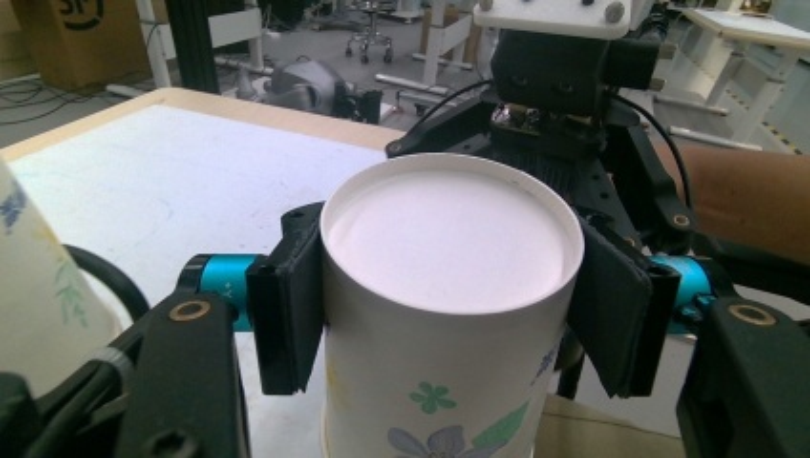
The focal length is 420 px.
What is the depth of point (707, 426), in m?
0.07
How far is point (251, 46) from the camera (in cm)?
262.5
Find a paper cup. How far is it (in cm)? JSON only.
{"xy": [453, 235], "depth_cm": 9.1}
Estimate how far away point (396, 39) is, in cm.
376.5
